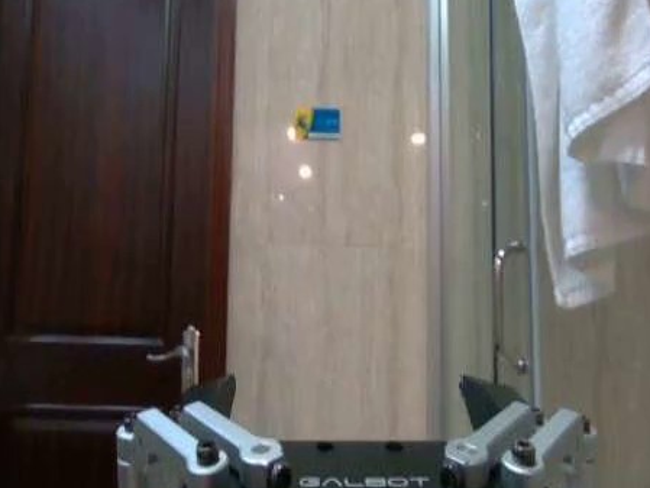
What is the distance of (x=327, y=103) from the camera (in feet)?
3.79

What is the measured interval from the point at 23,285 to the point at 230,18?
73.6 centimetres

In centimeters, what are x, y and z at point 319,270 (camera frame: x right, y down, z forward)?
(-1.5, 4.6, 112.2)

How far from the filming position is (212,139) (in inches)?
44.60

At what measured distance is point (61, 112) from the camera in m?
1.24

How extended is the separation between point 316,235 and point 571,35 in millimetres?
710

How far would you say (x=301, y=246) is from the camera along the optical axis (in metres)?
1.12

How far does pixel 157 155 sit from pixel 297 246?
425 millimetres

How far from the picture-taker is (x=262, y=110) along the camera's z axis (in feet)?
3.78

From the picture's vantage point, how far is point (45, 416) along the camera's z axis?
116.6cm

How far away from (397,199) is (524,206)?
1.490ft

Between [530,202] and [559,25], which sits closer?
[559,25]

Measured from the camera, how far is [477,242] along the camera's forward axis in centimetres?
104.6

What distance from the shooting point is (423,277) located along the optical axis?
1.13 meters

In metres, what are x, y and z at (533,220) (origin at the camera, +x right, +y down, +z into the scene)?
(0.305, -0.026, 0.690)

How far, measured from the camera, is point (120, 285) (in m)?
1.20

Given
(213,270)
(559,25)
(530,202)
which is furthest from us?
(213,270)

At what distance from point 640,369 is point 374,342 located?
0.53 meters

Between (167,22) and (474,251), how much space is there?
2.969 feet

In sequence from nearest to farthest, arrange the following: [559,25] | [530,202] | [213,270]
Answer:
[559,25]
[530,202]
[213,270]

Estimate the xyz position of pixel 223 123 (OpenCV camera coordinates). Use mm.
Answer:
(-245, -218, 1133)

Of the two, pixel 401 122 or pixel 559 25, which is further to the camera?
pixel 401 122
